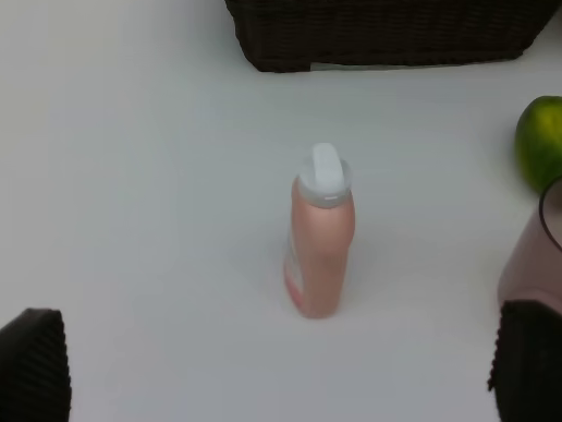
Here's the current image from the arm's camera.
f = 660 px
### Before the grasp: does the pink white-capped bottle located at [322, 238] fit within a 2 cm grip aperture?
No

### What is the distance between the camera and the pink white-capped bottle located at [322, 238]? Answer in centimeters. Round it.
34 cm

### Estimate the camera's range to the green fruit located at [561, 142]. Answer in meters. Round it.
0.43 m

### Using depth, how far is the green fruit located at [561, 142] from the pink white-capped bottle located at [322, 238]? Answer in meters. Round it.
0.19 m

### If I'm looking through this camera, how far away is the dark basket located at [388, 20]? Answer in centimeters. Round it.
49 cm

